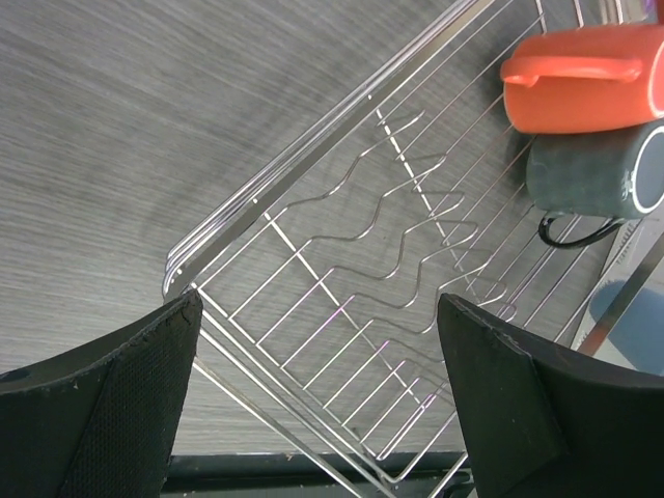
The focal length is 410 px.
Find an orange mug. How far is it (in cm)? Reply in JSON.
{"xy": [582, 80], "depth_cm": 29.0}
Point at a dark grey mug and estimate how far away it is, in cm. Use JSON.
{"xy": [605, 173], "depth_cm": 32.5}
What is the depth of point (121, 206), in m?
0.239
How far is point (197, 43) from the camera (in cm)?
23.9
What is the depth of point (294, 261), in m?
0.308
